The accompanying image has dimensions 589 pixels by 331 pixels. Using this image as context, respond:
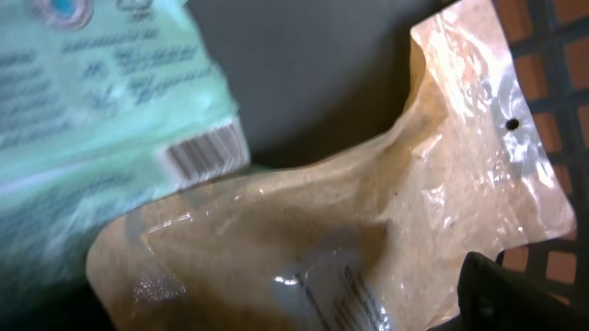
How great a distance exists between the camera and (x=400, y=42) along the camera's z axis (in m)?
0.156

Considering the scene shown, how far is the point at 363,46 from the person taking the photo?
14.2cm

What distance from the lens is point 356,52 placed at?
139mm

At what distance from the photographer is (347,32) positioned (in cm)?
13.6
